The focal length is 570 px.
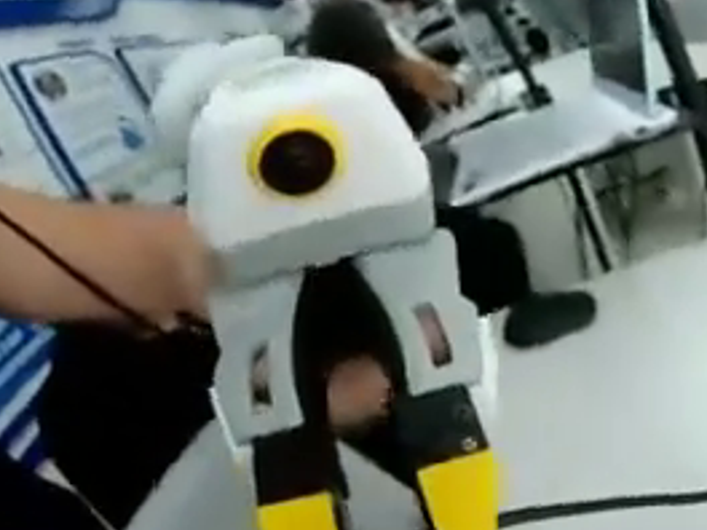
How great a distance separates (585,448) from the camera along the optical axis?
0.373 meters

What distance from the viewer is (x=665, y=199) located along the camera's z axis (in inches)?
91.25

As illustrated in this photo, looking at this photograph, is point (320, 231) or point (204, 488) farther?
point (204, 488)

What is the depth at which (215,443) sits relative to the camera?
1.128 ft

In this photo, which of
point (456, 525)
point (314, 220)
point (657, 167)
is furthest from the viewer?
point (657, 167)

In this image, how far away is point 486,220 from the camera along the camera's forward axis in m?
1.618

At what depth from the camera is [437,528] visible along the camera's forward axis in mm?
120

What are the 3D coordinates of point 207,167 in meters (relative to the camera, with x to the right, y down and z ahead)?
(-0.041, -0.029, 0.156)

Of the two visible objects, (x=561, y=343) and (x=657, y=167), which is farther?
(x=657, y=167)

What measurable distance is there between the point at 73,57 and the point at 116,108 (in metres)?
0.318

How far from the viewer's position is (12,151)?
66.39 inches

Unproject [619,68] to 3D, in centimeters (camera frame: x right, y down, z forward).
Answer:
(31.8, -26.3, 62.6)

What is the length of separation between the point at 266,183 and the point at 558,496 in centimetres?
30.6

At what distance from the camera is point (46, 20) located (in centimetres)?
205.3

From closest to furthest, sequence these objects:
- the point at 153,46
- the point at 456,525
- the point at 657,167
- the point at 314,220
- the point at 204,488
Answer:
the point at 456,525, the point at 314,220, the point at 204,488, the point at 657,167, the point at 153,46

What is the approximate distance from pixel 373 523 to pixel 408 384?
268 millimetres

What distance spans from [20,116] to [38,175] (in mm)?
260

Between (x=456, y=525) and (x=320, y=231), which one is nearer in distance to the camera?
(x=456, y=525)

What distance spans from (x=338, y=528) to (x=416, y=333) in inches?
2.40

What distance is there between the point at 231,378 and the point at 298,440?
3.2cm

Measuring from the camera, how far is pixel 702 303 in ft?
1.497

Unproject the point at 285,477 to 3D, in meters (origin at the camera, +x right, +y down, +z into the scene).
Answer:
(-0.018, 0.054, 0.137)

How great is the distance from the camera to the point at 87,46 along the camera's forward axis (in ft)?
7.310
